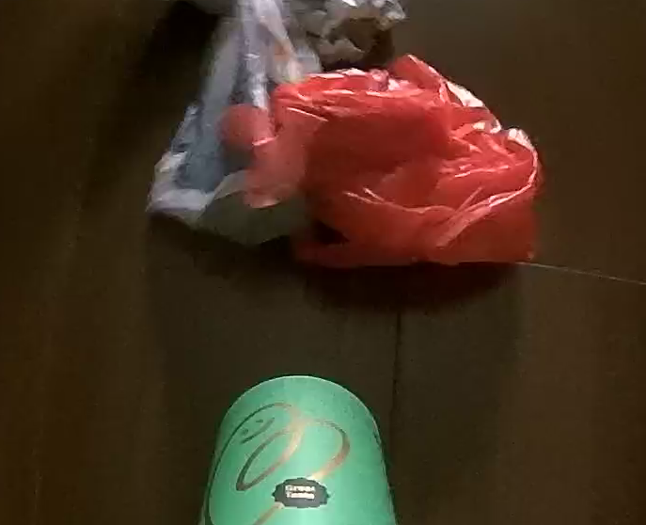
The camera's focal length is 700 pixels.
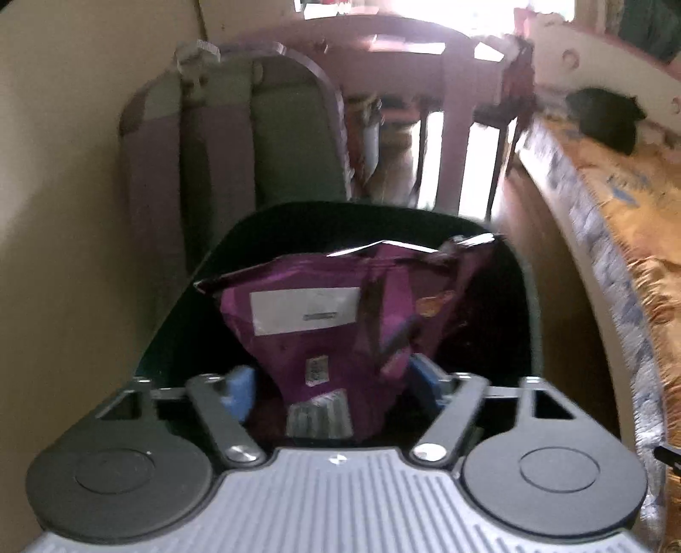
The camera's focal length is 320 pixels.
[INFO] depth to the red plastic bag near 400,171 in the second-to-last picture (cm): 22.5
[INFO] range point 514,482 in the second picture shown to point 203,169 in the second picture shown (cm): 34.5
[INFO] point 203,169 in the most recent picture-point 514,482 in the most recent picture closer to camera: point 514,482 in the most recent picture
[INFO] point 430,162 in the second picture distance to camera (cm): 152.5
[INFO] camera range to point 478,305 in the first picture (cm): 26.4
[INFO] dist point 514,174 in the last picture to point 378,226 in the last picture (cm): 156.1
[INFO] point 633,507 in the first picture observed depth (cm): 24.3
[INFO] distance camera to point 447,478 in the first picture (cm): 23.8
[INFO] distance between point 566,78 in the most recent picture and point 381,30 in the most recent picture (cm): 142.7
